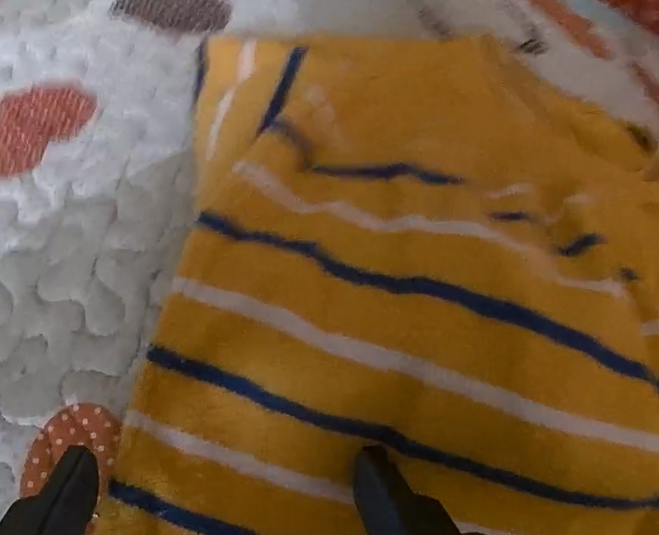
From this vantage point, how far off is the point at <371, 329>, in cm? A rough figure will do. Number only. 12
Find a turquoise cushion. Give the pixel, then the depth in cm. No turquoise cushion in this image.
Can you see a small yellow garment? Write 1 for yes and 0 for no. 1
